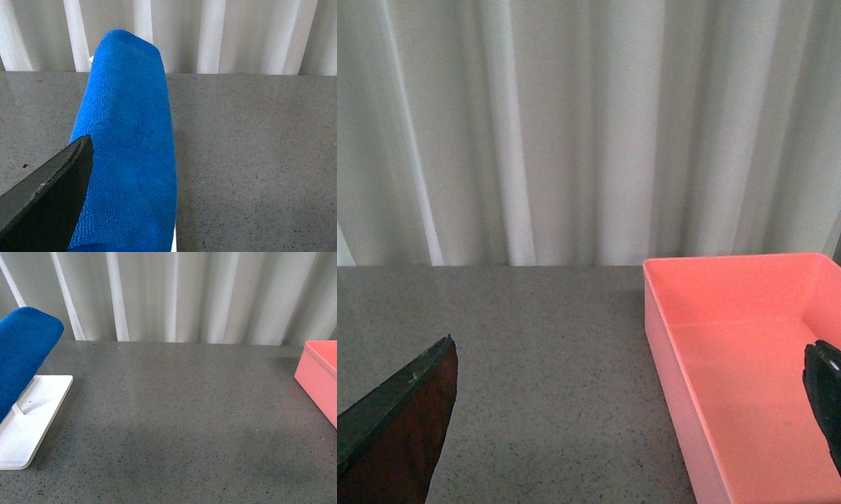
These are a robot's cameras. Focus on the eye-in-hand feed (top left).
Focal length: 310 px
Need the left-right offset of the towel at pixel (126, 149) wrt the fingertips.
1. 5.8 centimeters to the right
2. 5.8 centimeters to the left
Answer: 2
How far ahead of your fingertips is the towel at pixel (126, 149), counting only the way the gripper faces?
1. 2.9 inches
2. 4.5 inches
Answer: 2
